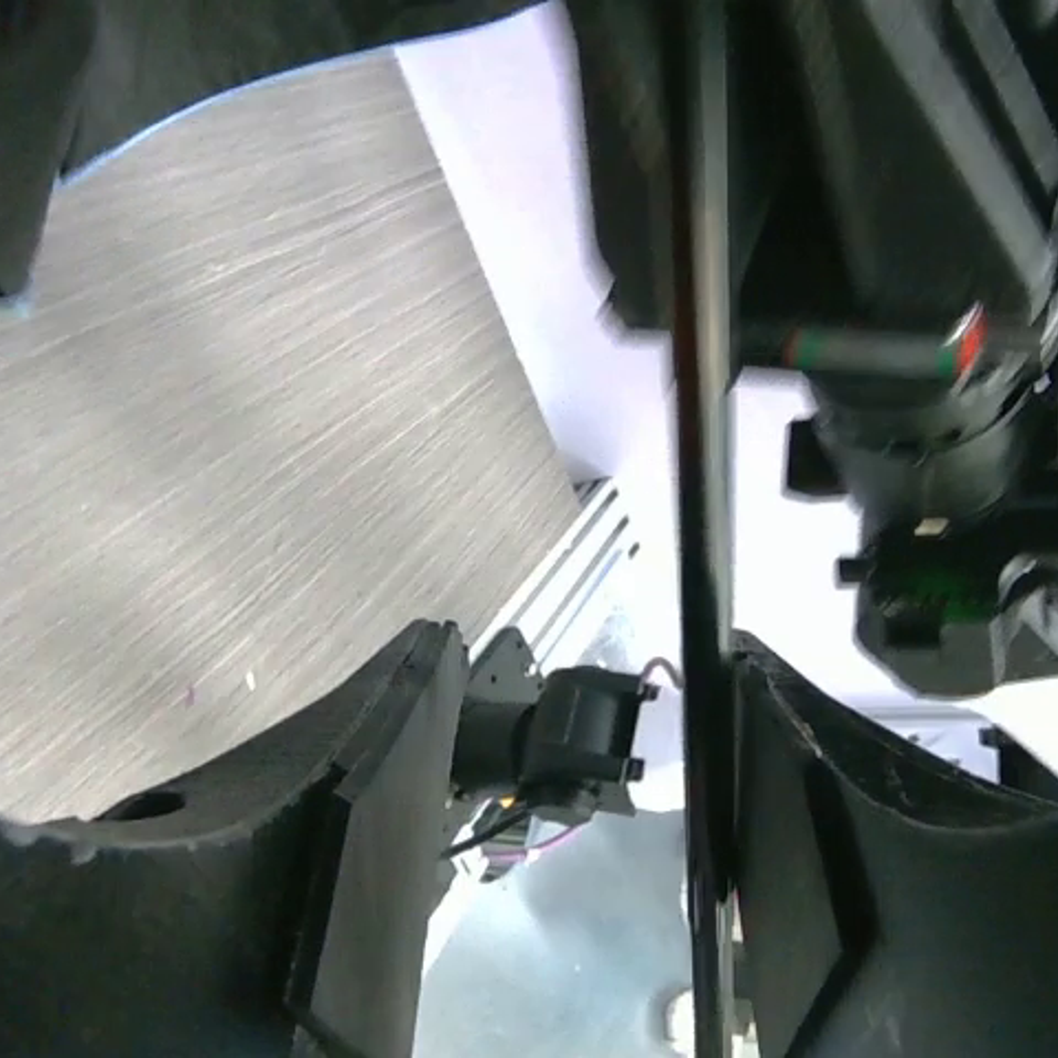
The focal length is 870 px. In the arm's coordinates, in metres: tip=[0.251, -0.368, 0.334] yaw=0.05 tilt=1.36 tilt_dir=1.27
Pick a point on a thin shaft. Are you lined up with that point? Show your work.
Thin shaft: pixel (699, 34)
Where the gripper would land if lowered straight down: left of the image
Offset right in the image ≈ -0.050 m, ignoring height (the point only appears right of the landing spot because of the viewpoint)
Offset up in the image ≈ 0.061 m
Image right, in the arm's axes = (cos(yaw), sin(yaw)) = (cos(0.05), sin(0.05)) = (0.999, 0.050)
Image up, in the arm's axes = (-sin(yaw), cos(yaw)) = (-0.050, 0.999)
Move = offset right × image right + offset up × image up = -0.050 × (0.999, 0.050) + 0.061 × (-0.050, 0.999) = (-0.053, 0.058) m
New position = tip + move = (0.251, -0.368) + (-0.053, 0.058) = (0.198, -0.310) m
Length of the move = √((-0.053)² + 0.058²) = 0.079 m
Lined up (within 0.02 m)? 0.079 ≥ 0.02, so no
